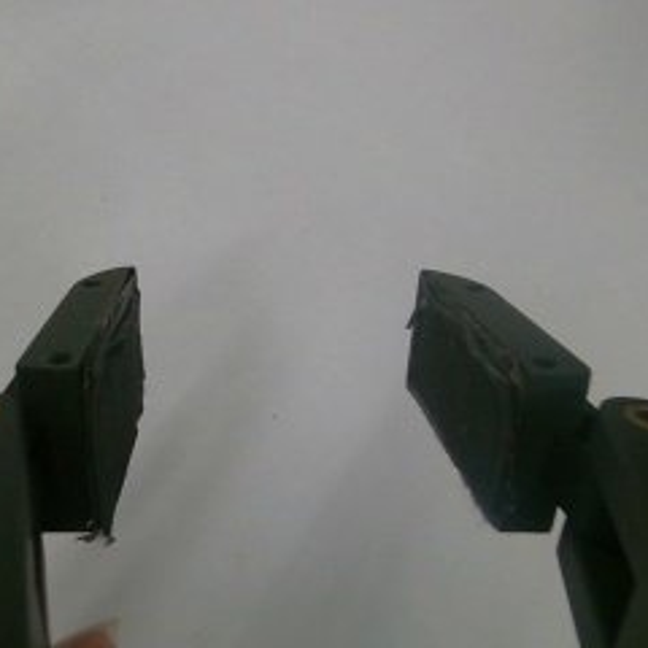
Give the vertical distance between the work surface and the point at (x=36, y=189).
0.0 inches
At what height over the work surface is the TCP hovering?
2.2 inches
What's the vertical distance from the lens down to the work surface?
6.1 inches
